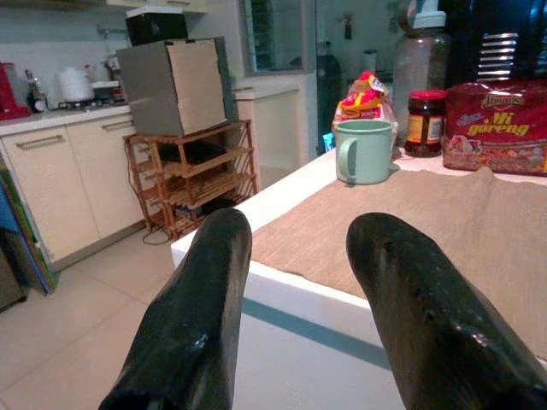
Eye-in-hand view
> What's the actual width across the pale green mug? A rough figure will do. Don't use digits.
Three inches.
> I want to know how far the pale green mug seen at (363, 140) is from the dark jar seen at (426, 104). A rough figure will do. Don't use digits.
Seven inches.
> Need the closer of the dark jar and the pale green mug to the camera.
The pale green mug.
